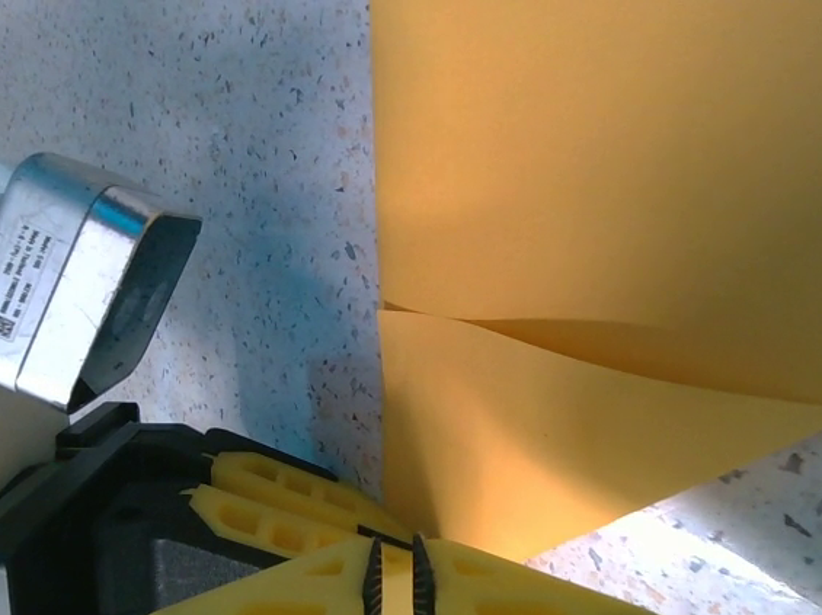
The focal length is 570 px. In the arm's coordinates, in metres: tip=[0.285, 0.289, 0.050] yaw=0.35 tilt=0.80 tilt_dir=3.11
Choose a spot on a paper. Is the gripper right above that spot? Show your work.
Paper: pixel (620, 176)
Spot straight below the gripper: (526, 490)
Gap right in the picture ≈ 0.017 m
Gap up in the picture ≈ 0.063 m
Picture right, in the arm's axes = (cos(yaw), sin(yaw)) = (cos(0.35), sin(0.35)) = (0.939, 0.343)
Picture up, in the arm's axes = (-sin(yaw), cos(yaw)) = (-0.343, 0.939)
Move = gap right × picture right + gap up × picture up = 0.017 × (0.939, 0.343) + 0.063 × (-0.343, 0.939) = (-0.006, 0.065) m
Goal = tip + move = (0.285, 0.289) + (-0.006, 0.065) = (0.279, 0.354) m
Length of the move = √((-0.006)² + 0.065²) = 0.065 m
Lined up (within 0.02 m)? 0.065 ≥ 0.02, so no
